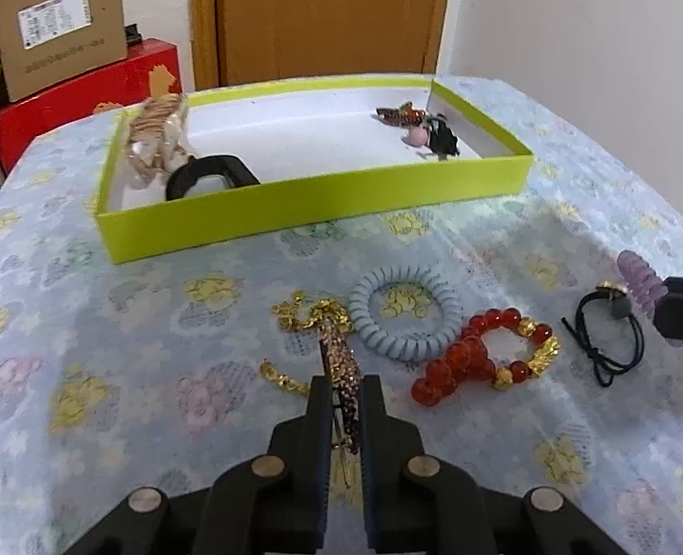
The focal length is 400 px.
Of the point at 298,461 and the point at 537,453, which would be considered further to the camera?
the point at 537,453

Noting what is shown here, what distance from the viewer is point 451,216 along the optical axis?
0.773 ft

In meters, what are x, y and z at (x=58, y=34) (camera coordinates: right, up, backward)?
(-0.482, 0.414, -0.456)

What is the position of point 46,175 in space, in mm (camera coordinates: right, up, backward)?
(-241, 84, -254)

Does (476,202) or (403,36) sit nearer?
(476,202)

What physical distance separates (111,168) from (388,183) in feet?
0.555

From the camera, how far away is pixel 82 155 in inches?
10.84

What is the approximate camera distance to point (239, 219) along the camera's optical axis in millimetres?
202

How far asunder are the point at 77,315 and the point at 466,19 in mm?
1516

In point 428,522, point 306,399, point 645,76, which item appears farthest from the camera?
point 645,76

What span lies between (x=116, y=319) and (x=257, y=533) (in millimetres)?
142

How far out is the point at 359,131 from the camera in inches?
12.06

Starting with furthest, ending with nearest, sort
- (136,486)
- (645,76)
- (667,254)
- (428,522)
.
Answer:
1. (645,76)
2. (667,254)
3. (136,486)
4. (428,522)

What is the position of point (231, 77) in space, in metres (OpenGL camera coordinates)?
(-0.269, 0.490, -0.868)

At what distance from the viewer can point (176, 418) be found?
13.7cm

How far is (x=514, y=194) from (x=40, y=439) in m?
0.310

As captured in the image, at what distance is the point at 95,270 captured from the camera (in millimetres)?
187

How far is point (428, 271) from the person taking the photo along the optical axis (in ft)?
0.643

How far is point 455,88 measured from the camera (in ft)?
1.368

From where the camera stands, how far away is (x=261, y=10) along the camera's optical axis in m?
0.791

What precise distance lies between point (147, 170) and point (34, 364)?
0.429 ft

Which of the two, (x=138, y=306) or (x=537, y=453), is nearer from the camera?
(x=537, y=453)

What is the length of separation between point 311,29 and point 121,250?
3.190 feet
